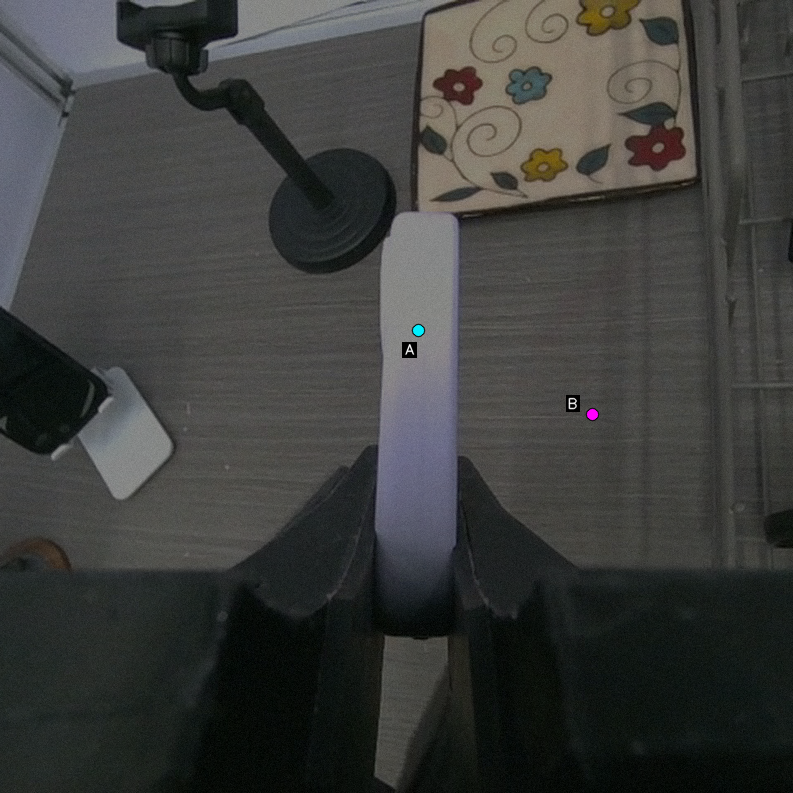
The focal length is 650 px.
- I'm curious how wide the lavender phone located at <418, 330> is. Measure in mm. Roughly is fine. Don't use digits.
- twelve millimetres
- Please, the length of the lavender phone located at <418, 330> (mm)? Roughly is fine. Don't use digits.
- seventy-one millimetres
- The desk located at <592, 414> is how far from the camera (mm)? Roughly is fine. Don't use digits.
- four hundred twenty-nine millimetres
